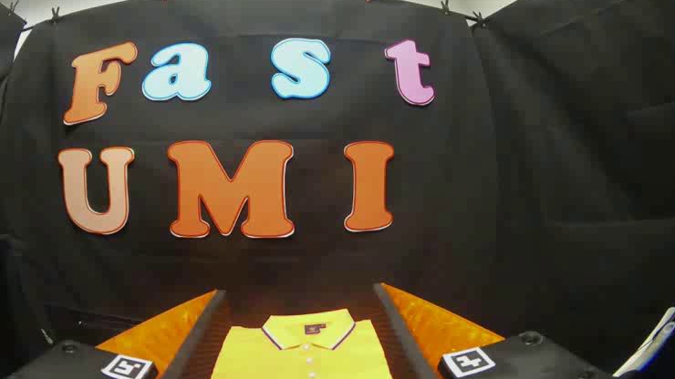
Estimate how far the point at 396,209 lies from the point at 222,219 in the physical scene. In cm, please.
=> ~50.0 cm
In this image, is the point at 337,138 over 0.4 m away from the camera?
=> yes
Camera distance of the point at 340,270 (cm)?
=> ~83.8 cm
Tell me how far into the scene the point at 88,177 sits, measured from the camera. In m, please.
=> ~0.660 m
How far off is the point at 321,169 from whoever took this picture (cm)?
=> ~82.9 cm
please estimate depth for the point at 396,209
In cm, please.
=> ~88.3 cm
